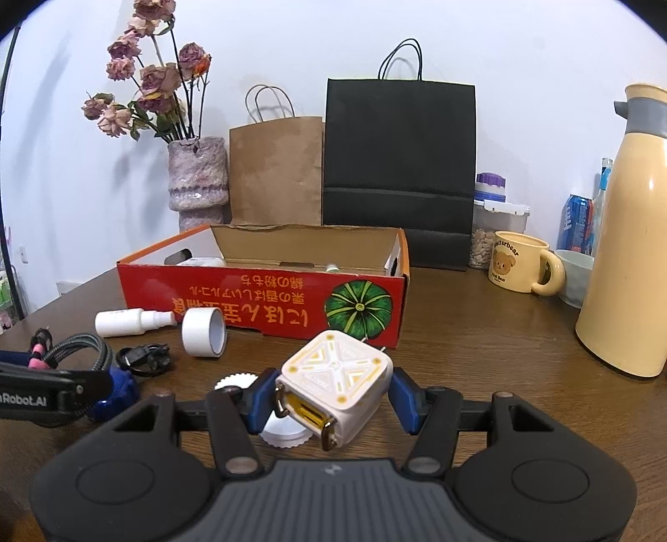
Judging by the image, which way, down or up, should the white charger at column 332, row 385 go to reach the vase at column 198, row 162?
up

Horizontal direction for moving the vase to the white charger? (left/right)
right

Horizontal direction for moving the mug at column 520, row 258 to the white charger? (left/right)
left

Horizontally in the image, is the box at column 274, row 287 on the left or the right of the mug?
left

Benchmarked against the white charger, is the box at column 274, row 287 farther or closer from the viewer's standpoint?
farther

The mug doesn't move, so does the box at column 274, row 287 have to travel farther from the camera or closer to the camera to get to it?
farther

